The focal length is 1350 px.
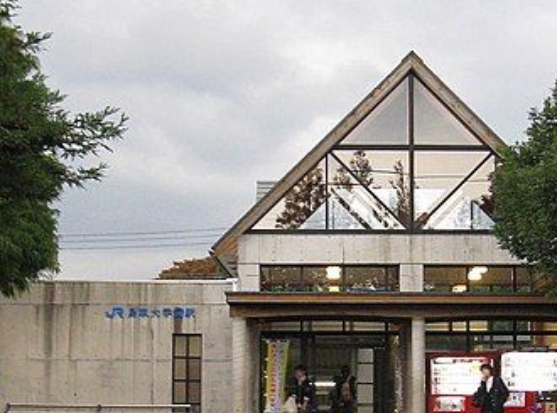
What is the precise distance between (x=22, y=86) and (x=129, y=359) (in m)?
21.5

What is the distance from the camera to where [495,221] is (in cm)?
2822

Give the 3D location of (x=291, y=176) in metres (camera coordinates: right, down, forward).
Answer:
(0.29, -0.66, 29.68)

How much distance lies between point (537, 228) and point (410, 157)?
4874mm

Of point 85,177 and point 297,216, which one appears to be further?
point 297,216

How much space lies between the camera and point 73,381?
32606 mm

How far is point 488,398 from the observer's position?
24.0 m

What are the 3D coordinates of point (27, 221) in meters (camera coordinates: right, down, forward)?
(-5.29, 0.34, 29.25)

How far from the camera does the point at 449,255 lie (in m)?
29.7

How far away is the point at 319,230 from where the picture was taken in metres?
29.9

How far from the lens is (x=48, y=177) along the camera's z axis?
11.6 meters

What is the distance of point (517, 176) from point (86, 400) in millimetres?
12110

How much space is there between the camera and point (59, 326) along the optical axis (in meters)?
32.8

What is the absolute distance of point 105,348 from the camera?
107 ft

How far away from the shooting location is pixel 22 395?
32.6 metres

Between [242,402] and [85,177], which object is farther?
[242,402]

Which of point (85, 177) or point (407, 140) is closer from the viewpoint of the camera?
point (85, 177)

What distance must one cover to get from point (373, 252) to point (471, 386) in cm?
370

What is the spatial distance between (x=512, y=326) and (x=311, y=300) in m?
5.23

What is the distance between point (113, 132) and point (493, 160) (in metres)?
19.5

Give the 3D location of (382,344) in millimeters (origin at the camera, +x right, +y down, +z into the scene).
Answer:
(2403, 3207, 31180)
